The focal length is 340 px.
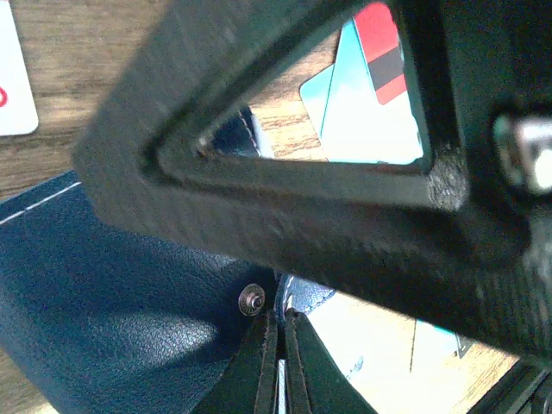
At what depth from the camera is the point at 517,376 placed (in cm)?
28.7

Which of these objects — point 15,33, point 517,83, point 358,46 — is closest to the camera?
point 517,83

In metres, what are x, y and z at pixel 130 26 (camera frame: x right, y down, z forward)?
(-0.037, -0.046, 0.083)

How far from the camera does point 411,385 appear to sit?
7.52 inches

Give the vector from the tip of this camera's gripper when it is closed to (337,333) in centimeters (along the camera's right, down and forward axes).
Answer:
(2.5, 1.9, 5.2)

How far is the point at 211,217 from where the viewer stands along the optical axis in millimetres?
50

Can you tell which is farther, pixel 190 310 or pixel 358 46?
pixel 358 46

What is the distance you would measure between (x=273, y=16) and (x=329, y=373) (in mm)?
56

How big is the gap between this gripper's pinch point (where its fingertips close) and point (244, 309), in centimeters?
1.3

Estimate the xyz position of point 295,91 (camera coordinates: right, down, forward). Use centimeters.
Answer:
(0.5, -4.0, 11.3)

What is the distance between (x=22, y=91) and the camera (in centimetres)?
7.4

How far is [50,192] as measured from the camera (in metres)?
0.069

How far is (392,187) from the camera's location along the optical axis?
63mm

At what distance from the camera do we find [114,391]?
80 mm

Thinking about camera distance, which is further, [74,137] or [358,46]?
[358,46]

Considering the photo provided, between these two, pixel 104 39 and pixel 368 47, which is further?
pixel 368 47

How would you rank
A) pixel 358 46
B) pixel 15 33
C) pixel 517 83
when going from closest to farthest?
pixel 517 83, pixel 15 33, pixel 358 46

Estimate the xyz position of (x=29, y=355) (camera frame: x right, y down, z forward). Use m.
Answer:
(-0.054, 0.032, 0.073)

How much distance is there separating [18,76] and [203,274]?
6.0 centimetres

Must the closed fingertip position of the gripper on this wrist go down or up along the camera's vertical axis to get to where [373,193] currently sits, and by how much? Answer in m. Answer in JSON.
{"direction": "up", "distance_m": 0.038}

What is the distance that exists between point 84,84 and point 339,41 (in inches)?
3.30

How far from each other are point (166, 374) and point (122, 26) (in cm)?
8.7

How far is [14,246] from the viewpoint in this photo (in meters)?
0.065

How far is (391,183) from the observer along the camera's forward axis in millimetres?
63

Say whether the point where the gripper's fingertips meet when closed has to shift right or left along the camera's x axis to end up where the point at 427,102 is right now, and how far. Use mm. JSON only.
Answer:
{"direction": "right", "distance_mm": 25}
